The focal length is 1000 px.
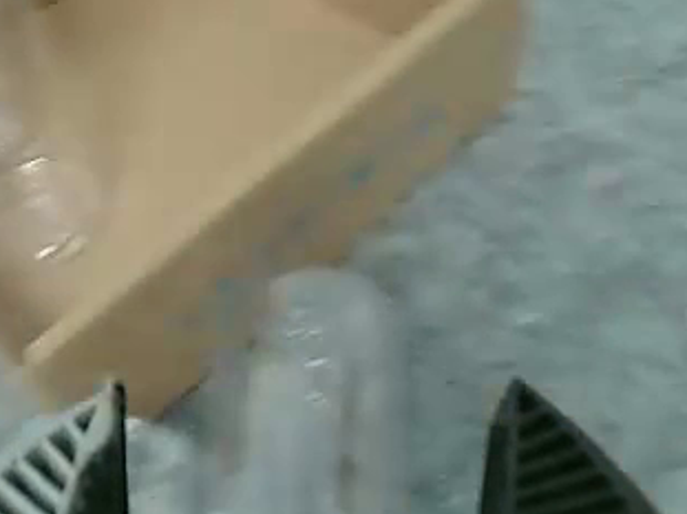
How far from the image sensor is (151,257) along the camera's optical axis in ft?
0.682

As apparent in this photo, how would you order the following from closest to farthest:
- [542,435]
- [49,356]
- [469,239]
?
[542,435] → [49,356] → [469,239]

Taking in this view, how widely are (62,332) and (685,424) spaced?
13.9cm

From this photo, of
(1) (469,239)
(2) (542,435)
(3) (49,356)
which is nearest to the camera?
(2) (542,435)

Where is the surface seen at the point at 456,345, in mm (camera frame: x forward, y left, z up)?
(250, -27, -22)

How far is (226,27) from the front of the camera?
1.061ft

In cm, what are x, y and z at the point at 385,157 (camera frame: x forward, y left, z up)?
(25.1, -1.0, 2.5)

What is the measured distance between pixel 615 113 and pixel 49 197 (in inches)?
6.23

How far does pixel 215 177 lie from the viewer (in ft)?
0.940

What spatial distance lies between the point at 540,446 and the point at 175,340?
0.428 feet

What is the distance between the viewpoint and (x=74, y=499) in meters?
0.101

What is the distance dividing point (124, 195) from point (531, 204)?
0.114 meters

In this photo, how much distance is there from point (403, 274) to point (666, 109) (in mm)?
88

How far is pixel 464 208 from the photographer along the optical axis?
0.895 feet

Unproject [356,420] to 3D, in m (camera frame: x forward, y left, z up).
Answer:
(0.239, -0.003, -0.039)

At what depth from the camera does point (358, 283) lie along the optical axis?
0.855 feet

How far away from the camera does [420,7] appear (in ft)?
0.982

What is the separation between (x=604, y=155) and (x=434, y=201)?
0.155 ft

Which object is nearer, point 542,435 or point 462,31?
point 542,435

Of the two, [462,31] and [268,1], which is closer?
[462,31]

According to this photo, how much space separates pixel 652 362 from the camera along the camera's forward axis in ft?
0.797

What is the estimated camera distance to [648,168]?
275mm
